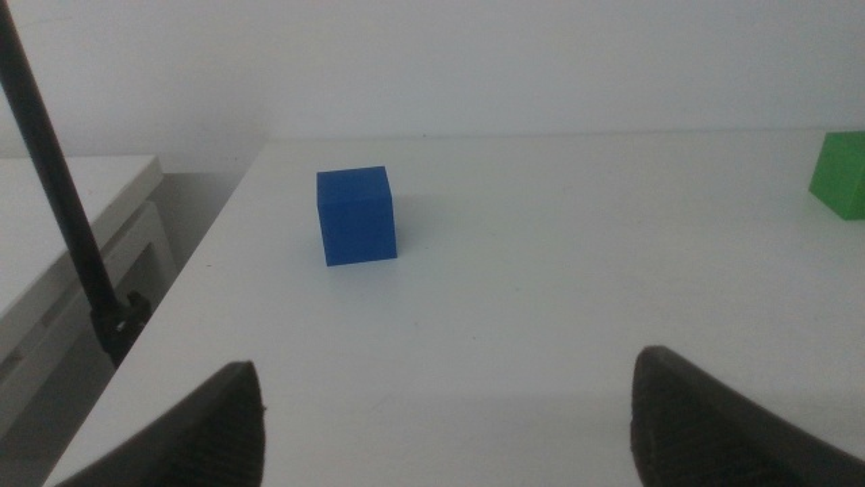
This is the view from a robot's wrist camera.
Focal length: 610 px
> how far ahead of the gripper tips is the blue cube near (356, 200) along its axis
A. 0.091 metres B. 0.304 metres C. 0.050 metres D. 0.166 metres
B.
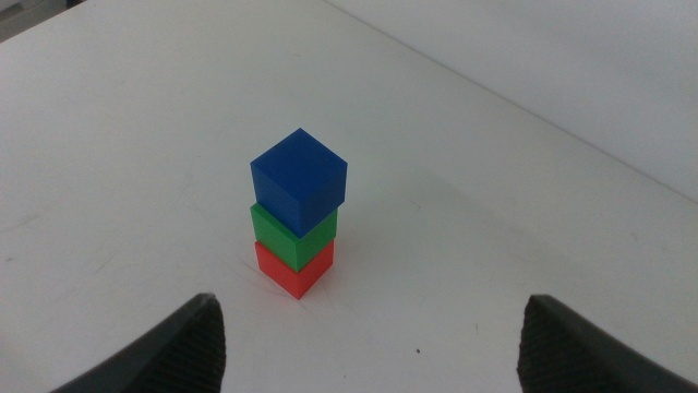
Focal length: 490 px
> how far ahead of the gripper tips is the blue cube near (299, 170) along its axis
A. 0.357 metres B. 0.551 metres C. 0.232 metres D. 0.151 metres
C.
